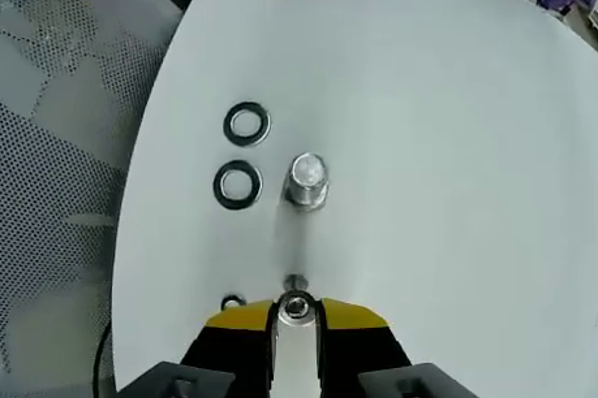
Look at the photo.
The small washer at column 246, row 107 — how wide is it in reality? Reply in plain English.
Maybe 1.4 inches.
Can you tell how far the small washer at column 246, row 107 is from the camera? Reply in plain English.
That's 8.0 inches.
